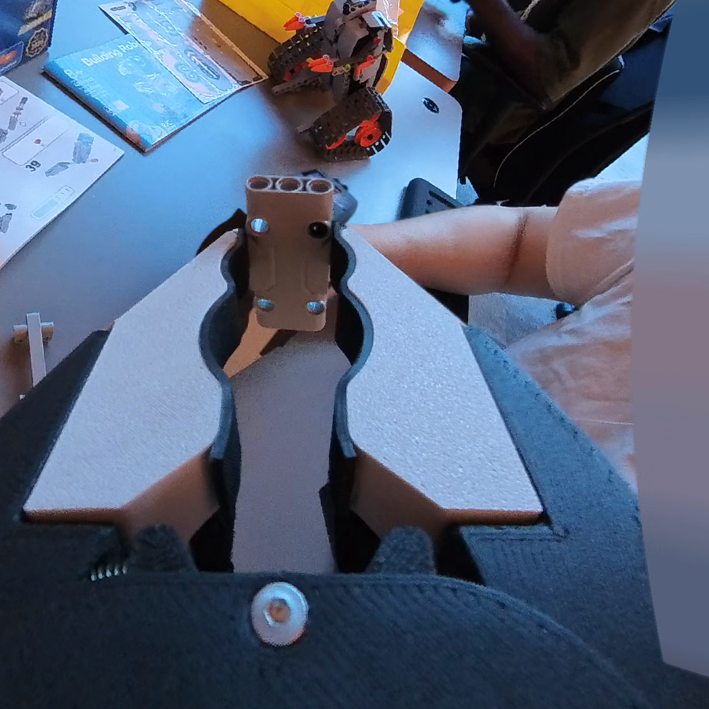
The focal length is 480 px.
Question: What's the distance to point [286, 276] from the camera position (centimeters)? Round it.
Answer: I'd say 13 centimeters.

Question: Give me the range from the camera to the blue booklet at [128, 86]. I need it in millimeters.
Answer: Approximately 436 millimeters.

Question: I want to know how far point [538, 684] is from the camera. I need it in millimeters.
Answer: It's roughly 53 millimeters from the lens.

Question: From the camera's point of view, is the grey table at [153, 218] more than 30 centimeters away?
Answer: yep

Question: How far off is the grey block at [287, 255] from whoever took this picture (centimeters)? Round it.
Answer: I'd say 13 centimeters.

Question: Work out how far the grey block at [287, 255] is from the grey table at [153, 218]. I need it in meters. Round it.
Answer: They're about 0.33 meters apart.

